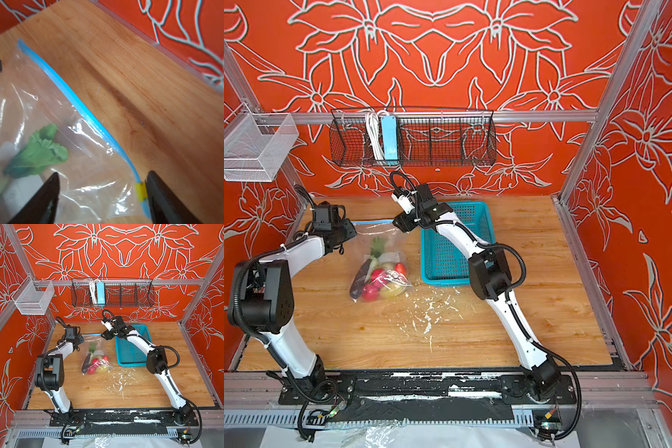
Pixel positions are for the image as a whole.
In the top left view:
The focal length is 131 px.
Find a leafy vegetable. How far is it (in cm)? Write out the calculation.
Location: (43, 150)
Edge pixels: (27, 142), (41, 172)
Size in pixels = sqrt((41 - 27)**2 + (172 - 142)**2) = 33 px
True size ~ 5.0 cm
Distance from the camera = focal length * true size / size in pixels = 131 * 5.0 / 33 = 19.8 cm
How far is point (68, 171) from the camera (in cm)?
19.7
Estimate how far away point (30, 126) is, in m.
0.238
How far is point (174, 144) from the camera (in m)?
0.197
